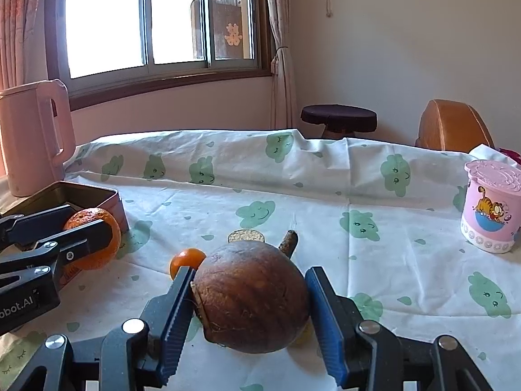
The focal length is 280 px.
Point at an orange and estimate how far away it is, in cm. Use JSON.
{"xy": [192, 257], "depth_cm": 22.0}
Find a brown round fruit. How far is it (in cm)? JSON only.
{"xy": [249, 292], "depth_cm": 8.9}
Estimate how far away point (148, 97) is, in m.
1.364
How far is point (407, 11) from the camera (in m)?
1.588
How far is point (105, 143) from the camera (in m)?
0.492
